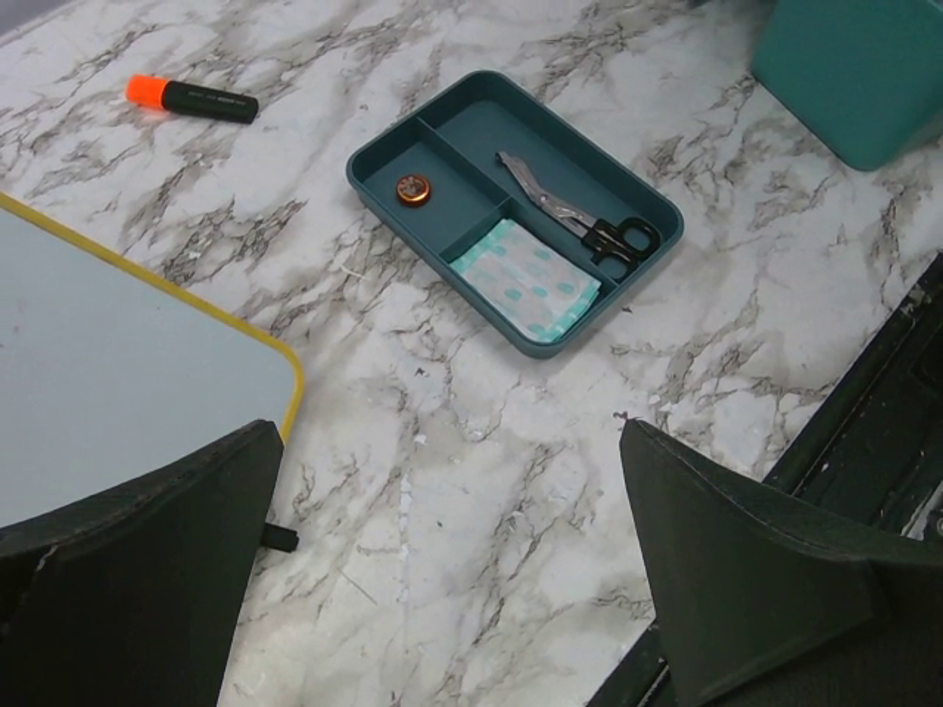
Determine if the end effector, advanced 20 inches along its pointing direction, would still be short of the tray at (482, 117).
1. No
2. Yes
1. No
left shift needed to align gripper with the scissors?
1. Yes
2. No
2. No
Looking at this photo, what's the depth of the scissors?
1. 10.7 inches
2. 6.8 inches
3. 16.8 inches
4. 4.3 inches
3. 16.8 inches
